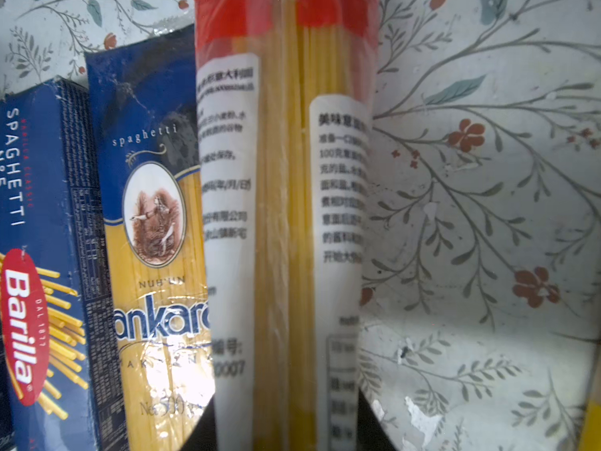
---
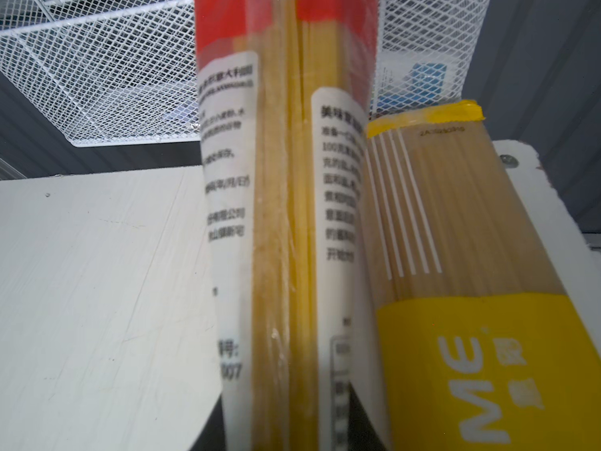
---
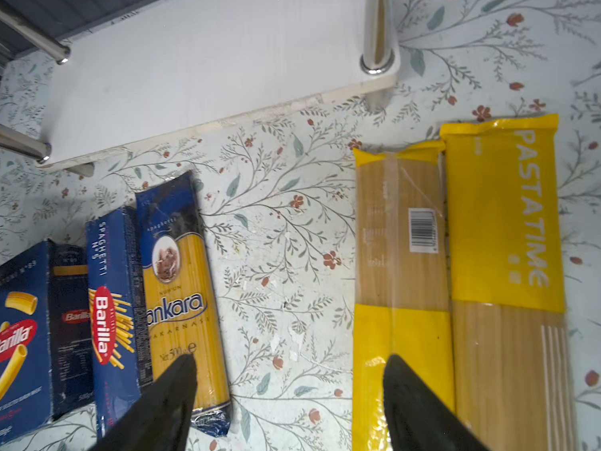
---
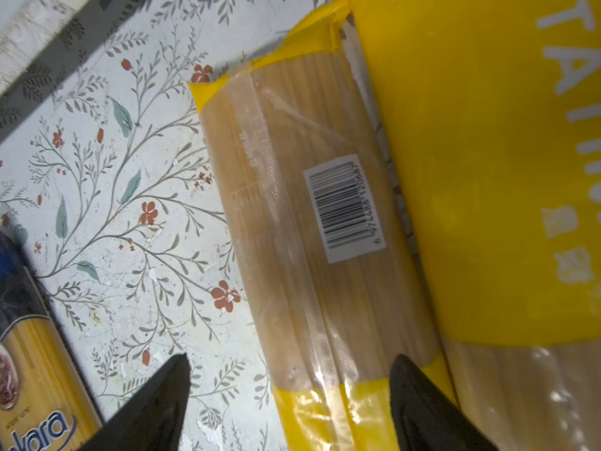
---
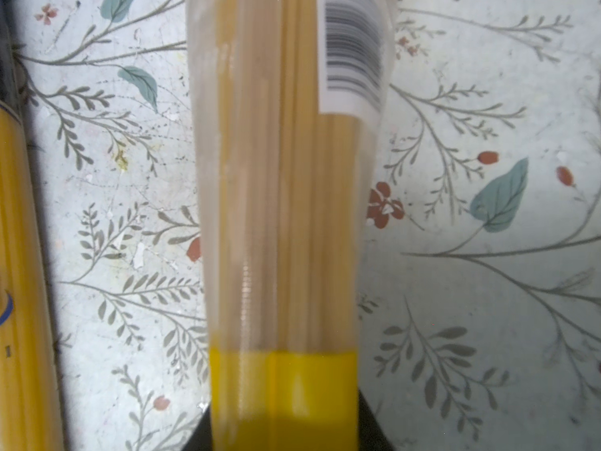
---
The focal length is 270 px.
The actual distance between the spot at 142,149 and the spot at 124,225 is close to 3.3 centimetres.
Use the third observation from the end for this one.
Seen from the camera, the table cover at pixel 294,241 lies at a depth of 30.7 centimetres.
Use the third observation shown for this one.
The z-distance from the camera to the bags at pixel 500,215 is 23.0 centimetres.
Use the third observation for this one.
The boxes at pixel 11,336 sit 30.8 centimetres from the camera.
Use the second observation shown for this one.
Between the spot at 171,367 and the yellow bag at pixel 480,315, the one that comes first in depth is the yellow bag at pixel 480,315.
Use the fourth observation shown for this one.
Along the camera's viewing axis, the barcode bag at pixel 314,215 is 11.3 centimetres out.
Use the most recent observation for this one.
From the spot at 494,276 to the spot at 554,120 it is 6.8 centimetres.
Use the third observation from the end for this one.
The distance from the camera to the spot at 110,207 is 39.8 centimetres.
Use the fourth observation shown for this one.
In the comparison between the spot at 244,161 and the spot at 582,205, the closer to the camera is the spot at 582,205.
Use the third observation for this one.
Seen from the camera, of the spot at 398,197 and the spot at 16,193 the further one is the spot at 16,193.
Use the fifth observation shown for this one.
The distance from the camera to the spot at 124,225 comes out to 11.6 centimetres.
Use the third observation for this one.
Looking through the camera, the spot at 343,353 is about 27.2 centimetres away.
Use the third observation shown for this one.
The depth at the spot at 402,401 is 8.1 centimetres.
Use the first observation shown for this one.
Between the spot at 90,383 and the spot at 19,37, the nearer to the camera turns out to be the spot at 90,383.
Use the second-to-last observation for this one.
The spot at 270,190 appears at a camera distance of 11.7 centimetres.
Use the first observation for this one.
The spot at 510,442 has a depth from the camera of 13.8 centimetres.
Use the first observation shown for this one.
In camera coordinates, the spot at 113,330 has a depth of 16.6 centimetres.
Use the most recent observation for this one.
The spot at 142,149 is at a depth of 11.8 centimetres.
